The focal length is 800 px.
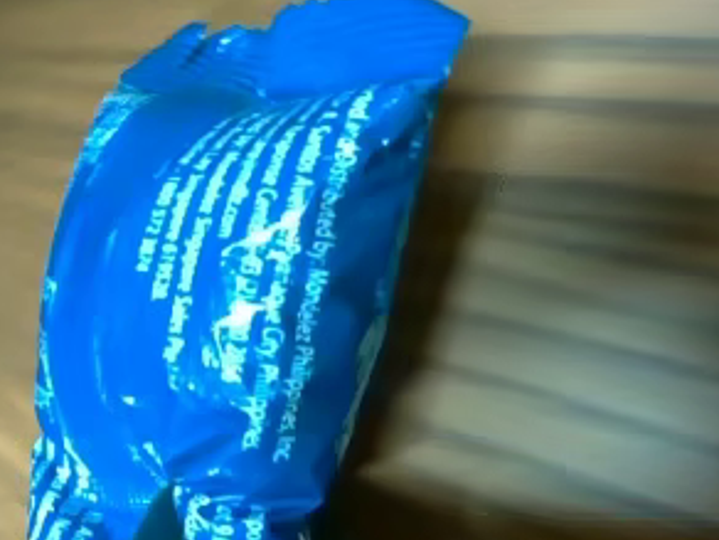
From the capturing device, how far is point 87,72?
0.412ft

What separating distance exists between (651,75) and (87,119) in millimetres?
83

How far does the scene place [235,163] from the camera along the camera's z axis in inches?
3.51

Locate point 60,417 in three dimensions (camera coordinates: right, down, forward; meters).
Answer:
(-0.039, 0.019, 0.099)

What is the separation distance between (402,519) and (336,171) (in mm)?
45

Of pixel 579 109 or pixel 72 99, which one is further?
pixel 72 99

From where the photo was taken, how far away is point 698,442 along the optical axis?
90mm

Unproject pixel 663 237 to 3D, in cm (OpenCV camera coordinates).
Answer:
(3.2, -0.4, 9.2)

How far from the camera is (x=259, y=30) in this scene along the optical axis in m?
0.103

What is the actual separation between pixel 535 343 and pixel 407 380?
0.054ft

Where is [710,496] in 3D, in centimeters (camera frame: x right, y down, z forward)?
(3.6, 2.3, 8.9)

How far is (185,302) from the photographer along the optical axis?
8.5cm

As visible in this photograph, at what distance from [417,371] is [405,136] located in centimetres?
3.0

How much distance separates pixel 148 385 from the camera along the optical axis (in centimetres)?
8.6

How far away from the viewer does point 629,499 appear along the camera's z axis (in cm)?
9.2

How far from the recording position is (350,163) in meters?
0.085

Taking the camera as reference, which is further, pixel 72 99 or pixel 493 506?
pixel 72 99

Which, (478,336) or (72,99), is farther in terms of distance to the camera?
(72,99)

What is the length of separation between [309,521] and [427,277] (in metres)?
0.034

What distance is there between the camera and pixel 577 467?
0.094 metres
